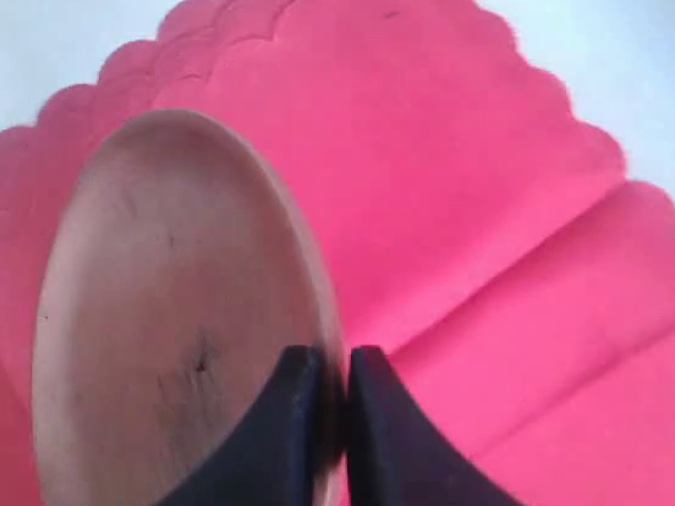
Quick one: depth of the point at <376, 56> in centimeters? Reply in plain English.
The camera's distance to the point at <376, 56> comes out to 29.0 centimeters.
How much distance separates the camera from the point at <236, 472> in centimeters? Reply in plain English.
The estimated depth of the point at <236, 472> from the camera is 7.5 centimeters.
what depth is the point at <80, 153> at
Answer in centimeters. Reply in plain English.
The scene depth at the point at <80, 153> is 29.9 centimeters.
